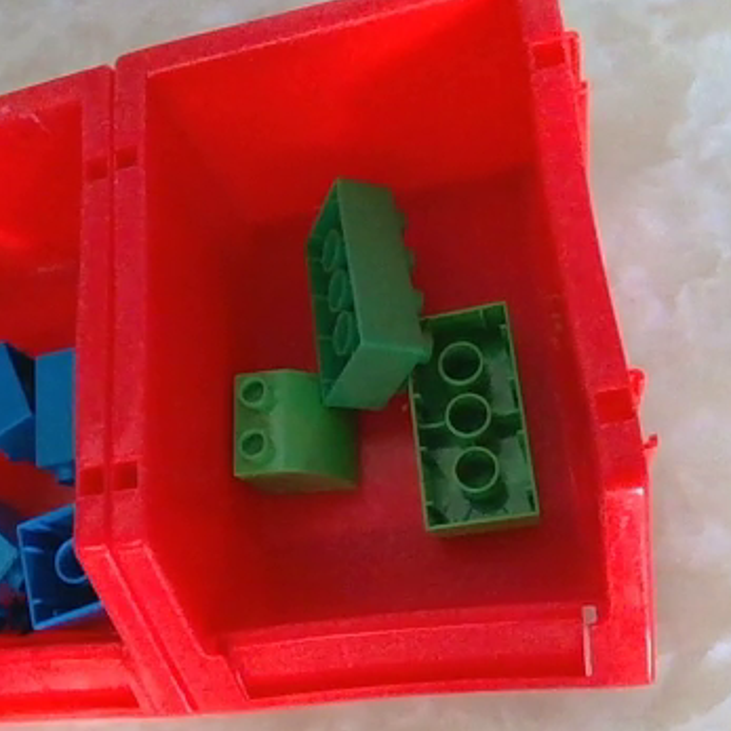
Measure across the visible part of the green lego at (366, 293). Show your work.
Physical span ≈ 6.8 cm
Edges: (354, 182), (379, 406)
Span in pixels = sqrt((379 - 354)^2 + (406 - 182)^2) = 225 px
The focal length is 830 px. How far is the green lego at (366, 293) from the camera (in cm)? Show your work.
Distance = focal length * physical span / span in pixels = 830 * 6.8 / 225 = 25.1 cm
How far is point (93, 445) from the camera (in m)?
0.203
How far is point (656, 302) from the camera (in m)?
0.254
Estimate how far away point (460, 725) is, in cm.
24.0
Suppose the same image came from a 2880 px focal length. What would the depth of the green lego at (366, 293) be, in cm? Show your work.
Distance = focal length * physical span / span in pixels = 2880 * 6.8 / 225 = 87.0 cm
